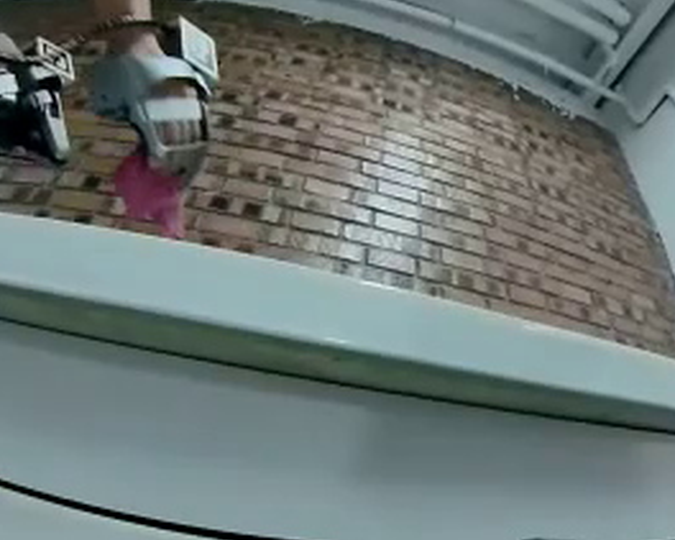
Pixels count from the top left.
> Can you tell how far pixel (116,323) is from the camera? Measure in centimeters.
19.6cm.
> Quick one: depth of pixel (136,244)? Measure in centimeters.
20.8cm.
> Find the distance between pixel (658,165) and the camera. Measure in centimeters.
133.3cm.
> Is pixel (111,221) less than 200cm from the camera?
Yes.
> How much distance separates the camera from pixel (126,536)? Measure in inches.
6.0in.
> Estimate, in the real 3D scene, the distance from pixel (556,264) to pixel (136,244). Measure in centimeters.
106.5cm.
